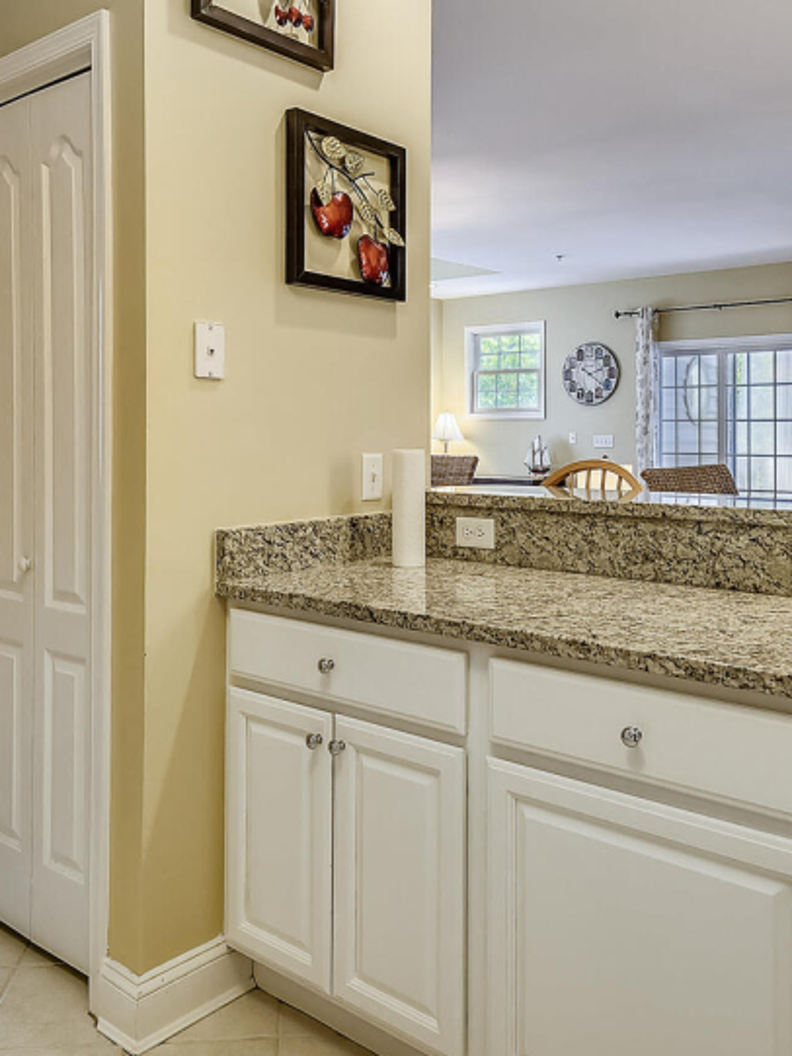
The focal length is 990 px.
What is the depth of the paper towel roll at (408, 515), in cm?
224.7
